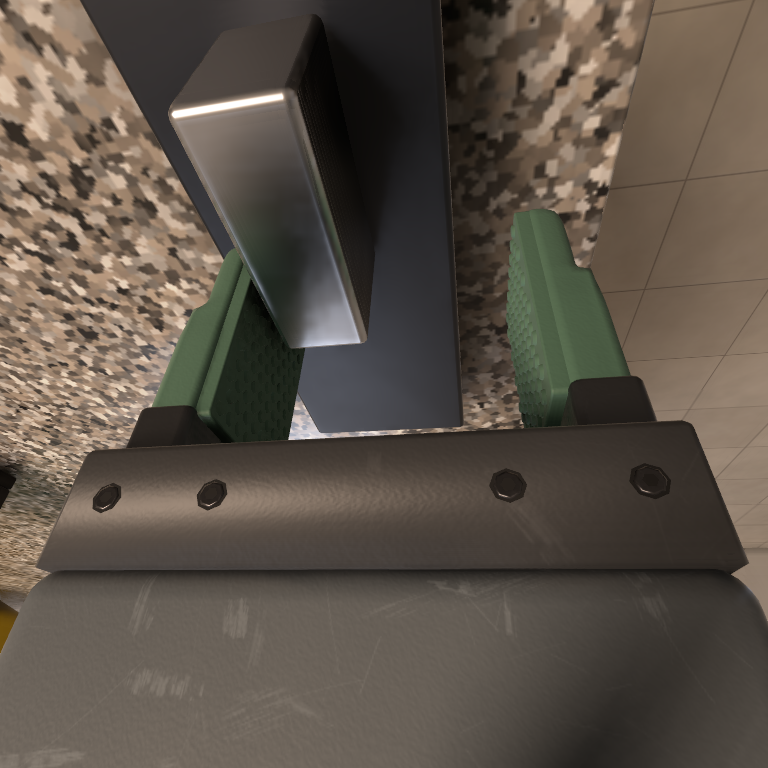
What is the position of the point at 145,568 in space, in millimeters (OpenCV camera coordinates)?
(-33, 26, 65)

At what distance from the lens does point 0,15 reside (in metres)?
0.12

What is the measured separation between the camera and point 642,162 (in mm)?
918

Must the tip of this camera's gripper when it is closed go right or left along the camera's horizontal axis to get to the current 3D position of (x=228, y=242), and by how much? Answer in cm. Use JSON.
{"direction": "left", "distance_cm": 4.8}

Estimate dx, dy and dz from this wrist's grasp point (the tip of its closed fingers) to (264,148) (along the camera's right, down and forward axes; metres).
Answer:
(-0.023, -0.012, -0.051)

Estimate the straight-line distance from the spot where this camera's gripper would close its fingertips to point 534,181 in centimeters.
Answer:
5.9

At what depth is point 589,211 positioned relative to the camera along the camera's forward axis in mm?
152

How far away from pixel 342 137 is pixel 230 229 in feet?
0.11

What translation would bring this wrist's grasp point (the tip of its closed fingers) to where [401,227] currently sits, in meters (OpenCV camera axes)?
(0.002, -0.016, -0.001)

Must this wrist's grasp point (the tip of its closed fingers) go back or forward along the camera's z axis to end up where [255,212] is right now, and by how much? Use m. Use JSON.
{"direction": "back", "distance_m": 0.041}

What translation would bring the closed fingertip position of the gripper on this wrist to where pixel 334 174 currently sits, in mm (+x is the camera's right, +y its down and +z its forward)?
(-13, -14, -36)

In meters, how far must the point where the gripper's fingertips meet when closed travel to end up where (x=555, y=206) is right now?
0.07

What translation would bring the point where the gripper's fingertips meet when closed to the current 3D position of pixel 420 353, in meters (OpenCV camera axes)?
(0.011, 0.016, 0.043)

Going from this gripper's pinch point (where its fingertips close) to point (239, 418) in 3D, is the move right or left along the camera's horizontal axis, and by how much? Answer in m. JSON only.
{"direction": "left", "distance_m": 0.034}

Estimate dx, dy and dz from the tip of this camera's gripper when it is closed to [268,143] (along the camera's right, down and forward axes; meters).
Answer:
(-0.022, -0.012, -0.052)

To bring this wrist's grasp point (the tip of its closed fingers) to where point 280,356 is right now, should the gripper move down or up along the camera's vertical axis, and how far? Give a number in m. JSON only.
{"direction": "down", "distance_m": 0.020}

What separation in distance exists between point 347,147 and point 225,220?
36mm

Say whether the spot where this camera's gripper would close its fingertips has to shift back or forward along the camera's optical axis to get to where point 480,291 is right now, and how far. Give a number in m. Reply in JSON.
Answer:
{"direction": "forward", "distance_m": 0.054}

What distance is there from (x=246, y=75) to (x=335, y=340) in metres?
0.06

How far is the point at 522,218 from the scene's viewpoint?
106 millimetres
